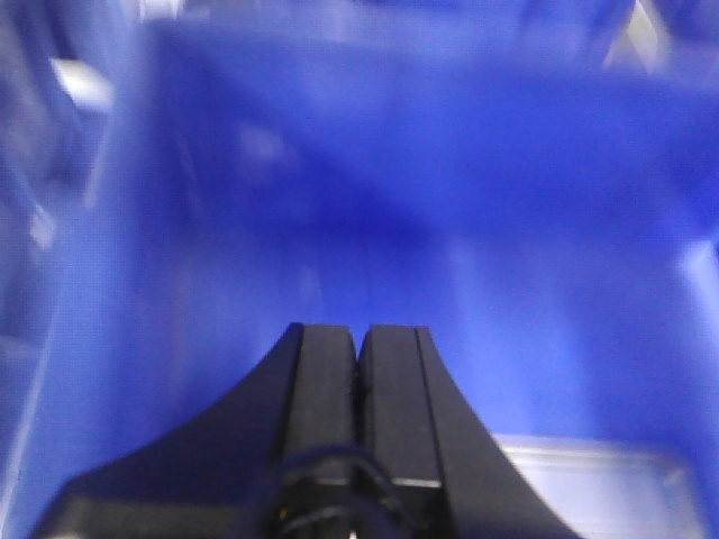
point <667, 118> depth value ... 34.4 centimetres.
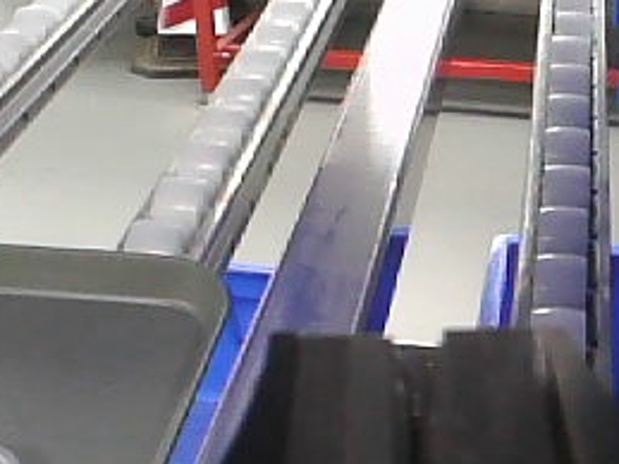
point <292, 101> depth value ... 68.0 centimetres.
